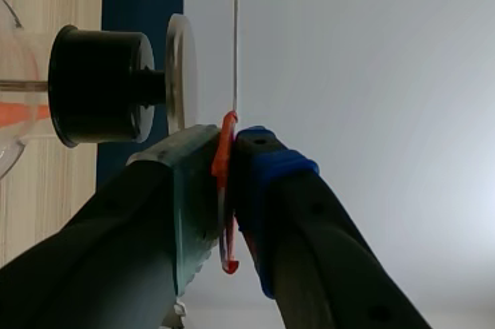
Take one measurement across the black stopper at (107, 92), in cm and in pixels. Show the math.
True span ≈ 3.6 cm
Edge pixels: (107, 31), (107, 142)
Span in the image = 142 − 31 = 111 px
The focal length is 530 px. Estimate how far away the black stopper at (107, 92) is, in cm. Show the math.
Depth = focal length × true span / span in the image = 530 × 3.6 / 111 = 17.2 cm
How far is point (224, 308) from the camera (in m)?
2.61
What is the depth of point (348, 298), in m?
0.07
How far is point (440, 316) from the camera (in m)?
2.68
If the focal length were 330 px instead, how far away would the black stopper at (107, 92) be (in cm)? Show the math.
Depth = focal length × true span / span in the image = 330 × 3.6 / 111 = 10.7 cm
